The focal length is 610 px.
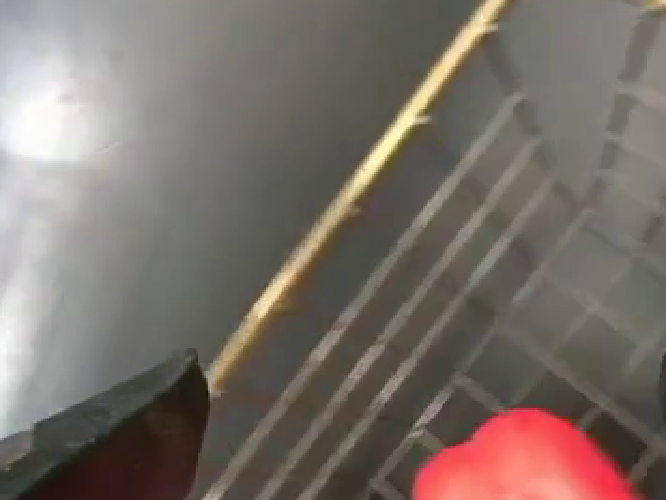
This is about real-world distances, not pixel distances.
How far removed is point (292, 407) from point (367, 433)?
3.7 centimetres

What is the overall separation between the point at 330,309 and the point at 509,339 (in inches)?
3.15

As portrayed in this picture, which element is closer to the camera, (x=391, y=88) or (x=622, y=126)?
(x=622, y=126)

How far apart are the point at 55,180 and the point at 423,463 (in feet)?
0.816

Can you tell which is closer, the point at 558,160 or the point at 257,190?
the point at 558,160

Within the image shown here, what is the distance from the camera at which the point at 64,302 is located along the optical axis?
12.97 inches

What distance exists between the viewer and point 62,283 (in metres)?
0.332

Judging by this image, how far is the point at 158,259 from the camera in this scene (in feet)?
1.022

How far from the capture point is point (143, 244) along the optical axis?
0.317 meters

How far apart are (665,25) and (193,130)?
222 mm

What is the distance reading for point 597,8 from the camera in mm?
250

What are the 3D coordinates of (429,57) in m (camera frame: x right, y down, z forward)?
(0.044, -0.087, 0.275)

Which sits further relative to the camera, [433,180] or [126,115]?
[126,115]

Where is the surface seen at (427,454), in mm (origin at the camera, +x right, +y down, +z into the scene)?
(39, 84, 244)

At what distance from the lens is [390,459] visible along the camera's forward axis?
0.821ft

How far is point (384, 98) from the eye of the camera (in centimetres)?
28.0

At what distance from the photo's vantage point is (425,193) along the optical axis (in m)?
0.264

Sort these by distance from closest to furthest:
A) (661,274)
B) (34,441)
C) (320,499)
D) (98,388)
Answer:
(34,441) → (661,274) → (320,499) → (98,388)

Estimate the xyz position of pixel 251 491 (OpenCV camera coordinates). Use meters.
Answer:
(-0.036, 0.109, 0.272)

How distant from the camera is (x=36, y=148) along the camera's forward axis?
35.5 centimetres

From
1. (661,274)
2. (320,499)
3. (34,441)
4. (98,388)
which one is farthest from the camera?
(98,388)

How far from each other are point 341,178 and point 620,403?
152 millimetres
